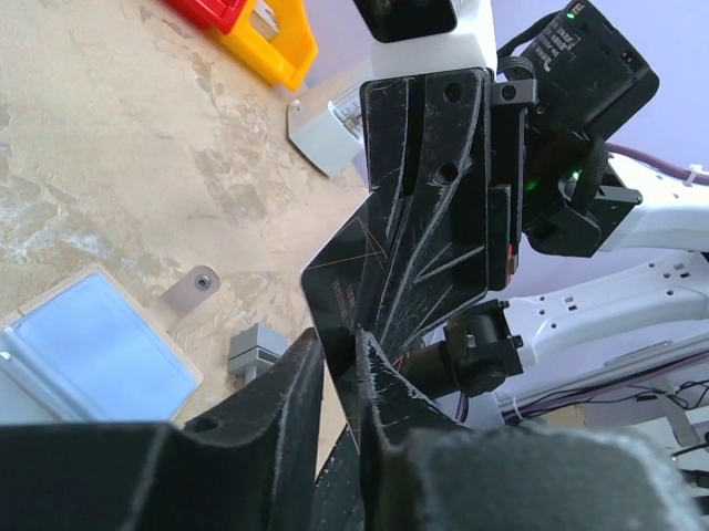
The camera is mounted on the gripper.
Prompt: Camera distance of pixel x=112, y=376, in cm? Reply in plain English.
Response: Pixel x=112, y=376 sits 24 centimeters from the camera.

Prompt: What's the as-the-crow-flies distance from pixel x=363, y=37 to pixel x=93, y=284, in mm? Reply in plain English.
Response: The distance from pixel x=363, y=37 to pixel x=93, y=284 is 604 millimeters.

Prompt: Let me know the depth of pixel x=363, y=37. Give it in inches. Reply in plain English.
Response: In camera coordinates, pixel x=363, y=37 has a depth of 27 inches.

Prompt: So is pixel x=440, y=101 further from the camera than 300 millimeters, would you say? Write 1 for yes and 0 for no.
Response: 0

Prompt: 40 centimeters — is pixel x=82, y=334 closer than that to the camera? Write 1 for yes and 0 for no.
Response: 1

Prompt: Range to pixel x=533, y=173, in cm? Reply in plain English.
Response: Pixel x=533, y=173 lies at roughly 27 centimeters from the camera.

